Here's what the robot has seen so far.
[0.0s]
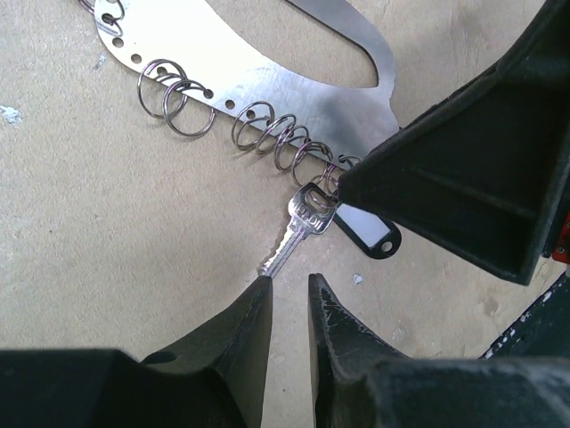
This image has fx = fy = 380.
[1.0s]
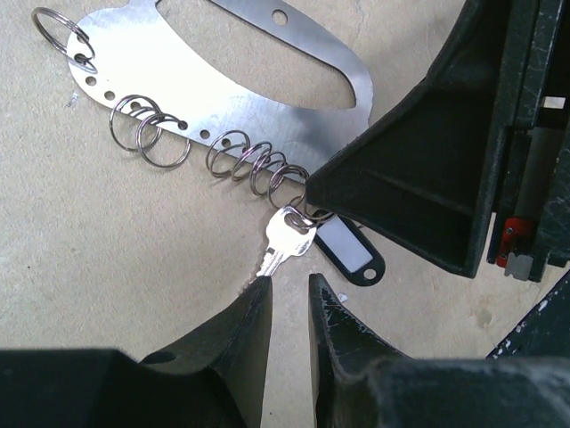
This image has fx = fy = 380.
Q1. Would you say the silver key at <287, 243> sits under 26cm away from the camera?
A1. yes

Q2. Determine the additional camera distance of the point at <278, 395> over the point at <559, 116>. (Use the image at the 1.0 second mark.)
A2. Something like 9.4cm.

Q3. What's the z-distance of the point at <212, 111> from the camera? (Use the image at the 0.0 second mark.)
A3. It's 17.1cm away.

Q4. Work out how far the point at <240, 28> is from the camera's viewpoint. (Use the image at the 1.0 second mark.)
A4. Looks like 18.4cm.

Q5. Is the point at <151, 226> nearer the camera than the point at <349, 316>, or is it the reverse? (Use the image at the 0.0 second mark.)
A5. the point at <349, 316>

